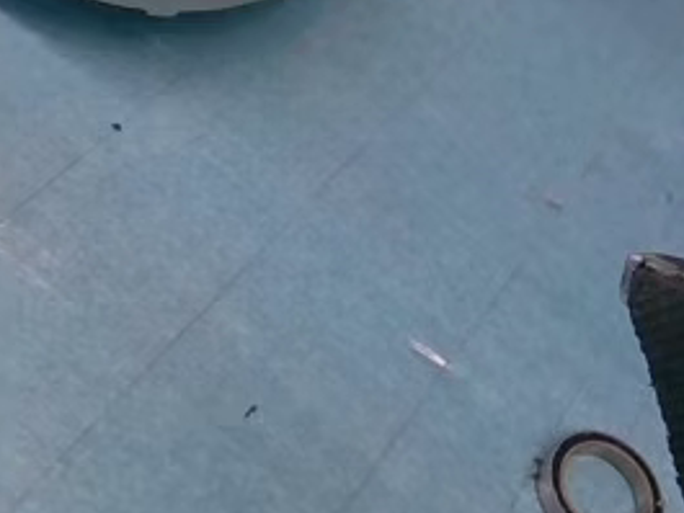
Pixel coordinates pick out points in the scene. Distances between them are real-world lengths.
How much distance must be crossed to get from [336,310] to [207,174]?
0.04 meters

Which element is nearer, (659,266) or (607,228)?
(659,266)

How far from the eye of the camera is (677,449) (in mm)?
103

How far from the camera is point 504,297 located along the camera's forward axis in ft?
0.72

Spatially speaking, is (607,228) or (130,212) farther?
(607,228)

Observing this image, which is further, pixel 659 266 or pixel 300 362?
pixel 300 362

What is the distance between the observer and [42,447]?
0.17 meters

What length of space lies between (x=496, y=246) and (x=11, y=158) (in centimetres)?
10.5

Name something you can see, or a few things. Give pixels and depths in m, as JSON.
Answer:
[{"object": "small washer", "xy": [597, 488], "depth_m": 0.202}]

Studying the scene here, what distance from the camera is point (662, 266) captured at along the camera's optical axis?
0.10 m

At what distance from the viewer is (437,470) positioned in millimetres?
192

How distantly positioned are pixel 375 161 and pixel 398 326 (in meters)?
0.04

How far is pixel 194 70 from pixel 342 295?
60 millimetres

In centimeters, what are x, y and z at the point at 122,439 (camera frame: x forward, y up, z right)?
(17.2, -3.1, -3.8)

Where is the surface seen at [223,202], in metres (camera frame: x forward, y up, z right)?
(0.205, 0.011, -0.024)

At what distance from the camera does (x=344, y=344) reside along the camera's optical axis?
0.20 metres

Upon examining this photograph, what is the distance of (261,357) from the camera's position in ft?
0.62

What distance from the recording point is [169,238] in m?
0.20
